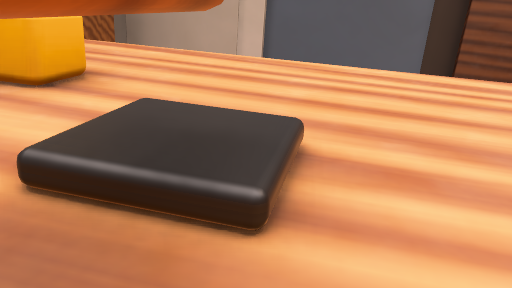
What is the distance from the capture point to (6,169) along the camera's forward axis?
0.144m

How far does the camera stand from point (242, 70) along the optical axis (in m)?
0.369

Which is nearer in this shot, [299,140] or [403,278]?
[403,278]

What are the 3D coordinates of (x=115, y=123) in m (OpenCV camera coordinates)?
(-0.056, -0.008, 0.157)

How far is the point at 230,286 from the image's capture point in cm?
9.4

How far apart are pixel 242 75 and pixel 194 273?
0.869 ft

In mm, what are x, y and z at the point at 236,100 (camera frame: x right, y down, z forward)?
(-13, -29, 262)

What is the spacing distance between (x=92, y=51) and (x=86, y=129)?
0.303 meters

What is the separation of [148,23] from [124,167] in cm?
198.2

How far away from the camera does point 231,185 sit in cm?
11.4

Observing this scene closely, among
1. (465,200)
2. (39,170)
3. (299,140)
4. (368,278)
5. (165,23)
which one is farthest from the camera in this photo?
(165,23)

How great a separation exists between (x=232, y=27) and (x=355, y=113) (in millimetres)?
1694

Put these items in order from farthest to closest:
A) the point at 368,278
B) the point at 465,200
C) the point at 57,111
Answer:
the point at 57,111
the point at 465,200
the point at 368,278

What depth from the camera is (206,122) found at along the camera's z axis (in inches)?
6.55

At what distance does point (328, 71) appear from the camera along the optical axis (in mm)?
397

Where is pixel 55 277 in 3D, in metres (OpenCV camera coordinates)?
(-0.047, 0.031, 0.093)

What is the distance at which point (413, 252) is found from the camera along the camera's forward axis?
11.2 centimetres

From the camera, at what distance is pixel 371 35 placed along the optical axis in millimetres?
1758

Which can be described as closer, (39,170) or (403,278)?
(403,278)

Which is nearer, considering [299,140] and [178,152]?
[178,152]

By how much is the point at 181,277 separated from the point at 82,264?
0.98 inches

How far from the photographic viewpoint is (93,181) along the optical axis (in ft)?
0.398

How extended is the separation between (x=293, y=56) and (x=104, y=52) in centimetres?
152.7
